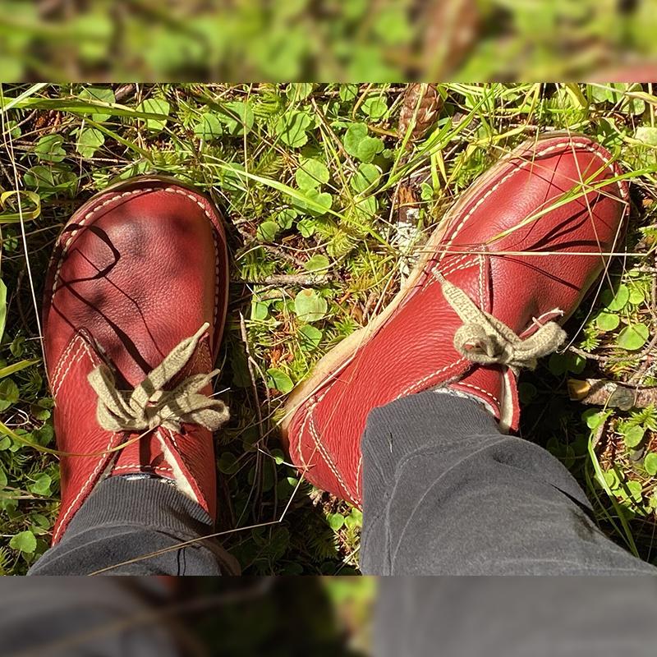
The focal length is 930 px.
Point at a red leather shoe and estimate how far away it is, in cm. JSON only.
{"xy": [470, 304], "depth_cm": 54.0}
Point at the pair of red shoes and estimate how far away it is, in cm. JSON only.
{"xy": [414, 346], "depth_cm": 54.0}
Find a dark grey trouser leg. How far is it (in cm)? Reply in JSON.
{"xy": [137, 535], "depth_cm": 47.0}
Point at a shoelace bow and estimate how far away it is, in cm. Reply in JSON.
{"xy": [158, 399], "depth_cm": 53.3}
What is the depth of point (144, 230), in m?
0.56
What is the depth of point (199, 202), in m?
0.56
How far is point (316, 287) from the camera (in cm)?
57.1
